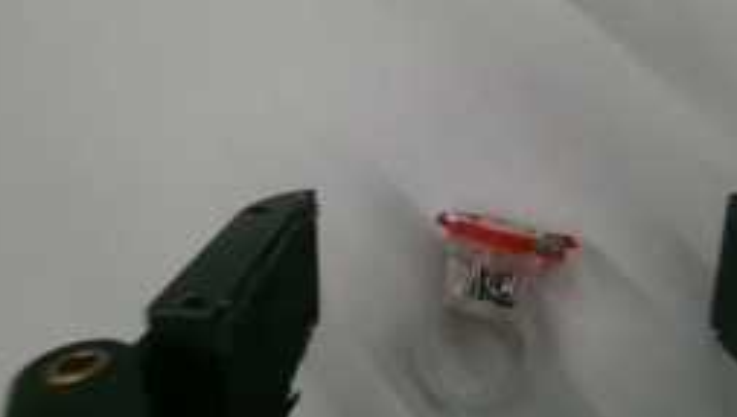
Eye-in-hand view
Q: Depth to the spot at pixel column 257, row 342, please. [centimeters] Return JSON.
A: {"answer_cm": 7.1}
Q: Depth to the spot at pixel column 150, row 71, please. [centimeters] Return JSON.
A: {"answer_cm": 15.3}
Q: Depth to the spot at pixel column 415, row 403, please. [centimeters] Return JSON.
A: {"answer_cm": 11.3}
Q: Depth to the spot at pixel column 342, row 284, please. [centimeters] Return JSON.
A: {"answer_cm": 12.4}
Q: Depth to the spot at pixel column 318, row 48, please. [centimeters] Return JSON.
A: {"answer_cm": 14.1}
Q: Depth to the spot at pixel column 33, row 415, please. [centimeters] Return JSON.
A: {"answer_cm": 5.9}
